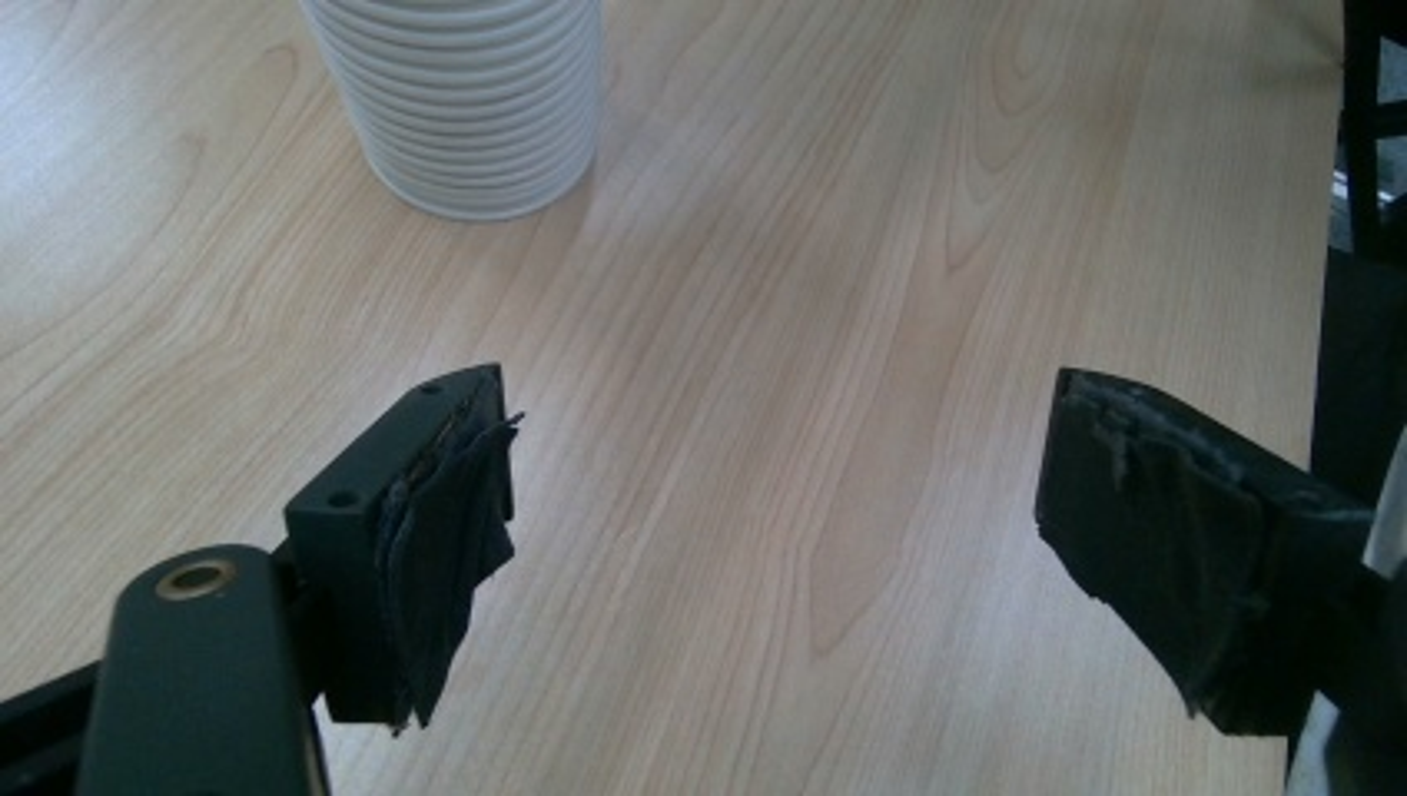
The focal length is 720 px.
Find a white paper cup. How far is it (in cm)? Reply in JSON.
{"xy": [466, 74], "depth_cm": 16.5}
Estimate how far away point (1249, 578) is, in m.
0.070
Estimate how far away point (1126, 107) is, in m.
0.272
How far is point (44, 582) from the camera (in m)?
0.163
